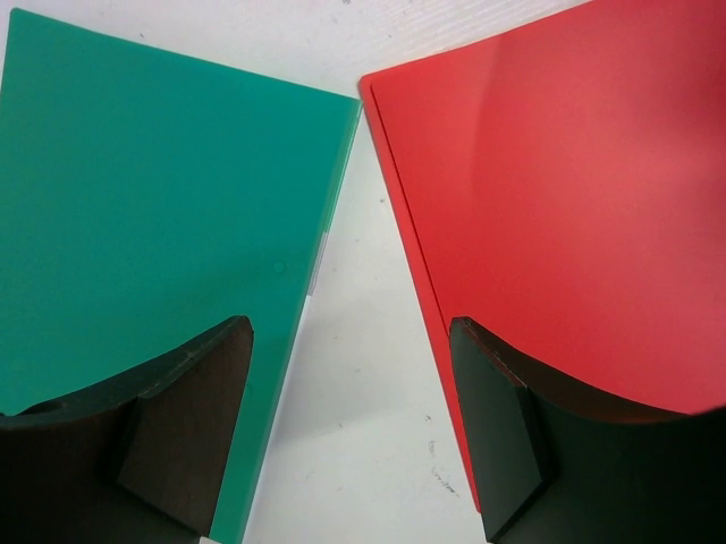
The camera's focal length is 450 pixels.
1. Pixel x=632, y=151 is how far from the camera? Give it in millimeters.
About 270 mm from the camera.
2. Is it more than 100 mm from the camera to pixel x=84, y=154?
Yes.
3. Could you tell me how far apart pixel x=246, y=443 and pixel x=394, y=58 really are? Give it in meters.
Just about 0.272 m.
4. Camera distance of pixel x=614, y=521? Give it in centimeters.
5.7 cm, roughly.
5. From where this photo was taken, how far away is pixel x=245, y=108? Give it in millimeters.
The depth is 277 mm.
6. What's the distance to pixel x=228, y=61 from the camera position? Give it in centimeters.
Close to 28.8 cm.
